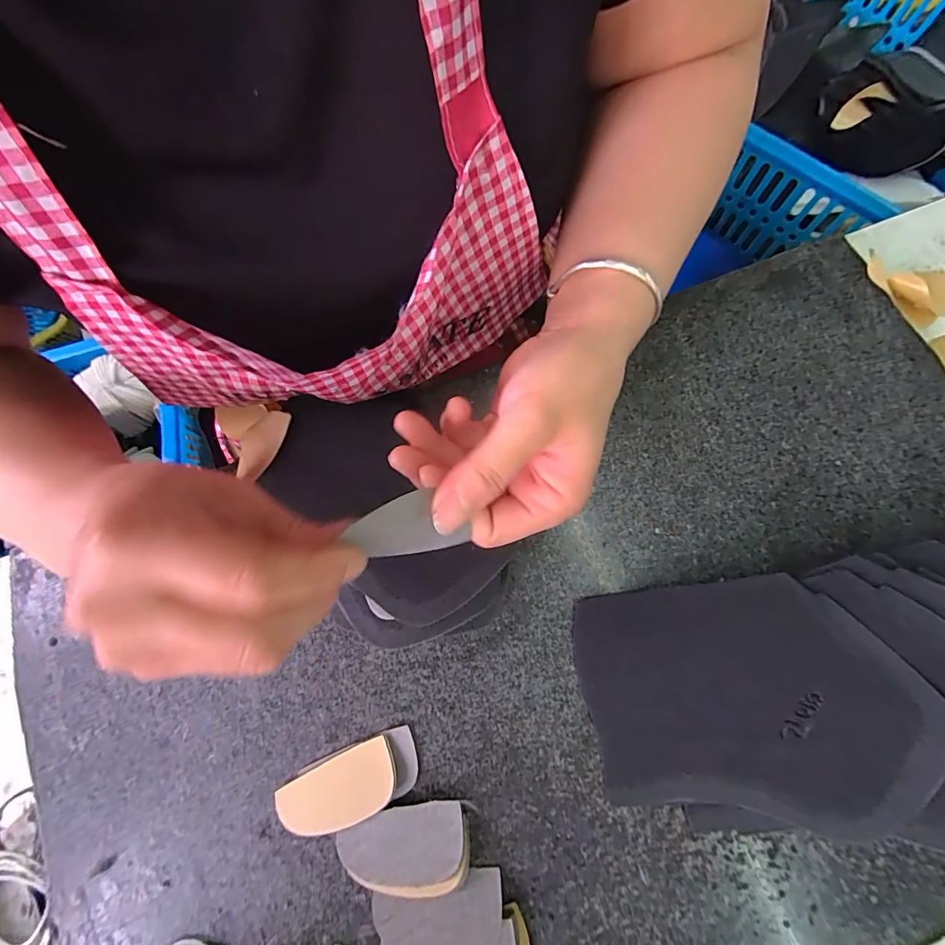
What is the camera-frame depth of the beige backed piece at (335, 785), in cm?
25.5
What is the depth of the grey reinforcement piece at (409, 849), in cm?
24.4
